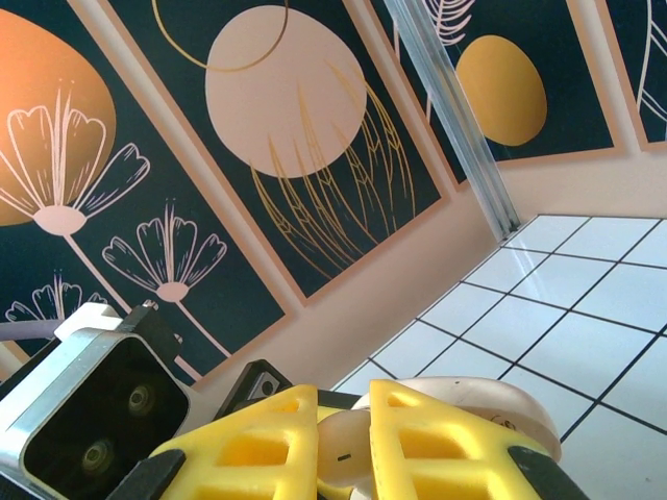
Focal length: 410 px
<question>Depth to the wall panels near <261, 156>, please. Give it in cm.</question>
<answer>62.6</answer>
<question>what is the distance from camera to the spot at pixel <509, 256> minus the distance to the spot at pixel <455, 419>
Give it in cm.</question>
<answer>59.8</answer>
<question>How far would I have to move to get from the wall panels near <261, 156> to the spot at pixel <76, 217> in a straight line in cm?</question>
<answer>26.5</answer>
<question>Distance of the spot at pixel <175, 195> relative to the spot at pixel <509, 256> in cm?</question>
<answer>52.6</answer>
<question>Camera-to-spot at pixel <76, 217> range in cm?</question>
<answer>54.0</answer>
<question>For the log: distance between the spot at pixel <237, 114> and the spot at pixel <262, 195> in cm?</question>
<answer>12.4</answer>
